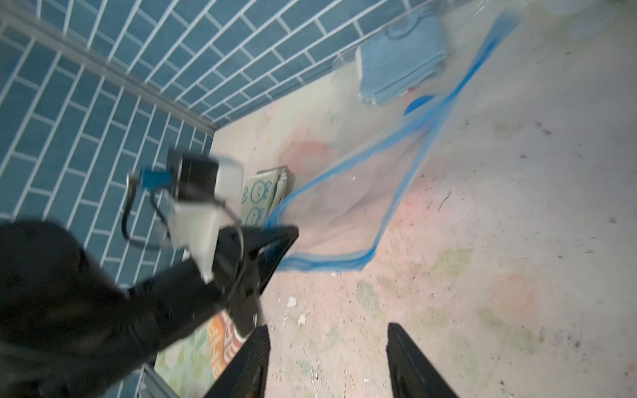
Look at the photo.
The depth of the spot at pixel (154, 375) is 0.60 meters.
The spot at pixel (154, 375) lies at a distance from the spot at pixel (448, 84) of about 0.92 meters.
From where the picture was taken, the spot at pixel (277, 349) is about 0.39 meters away.
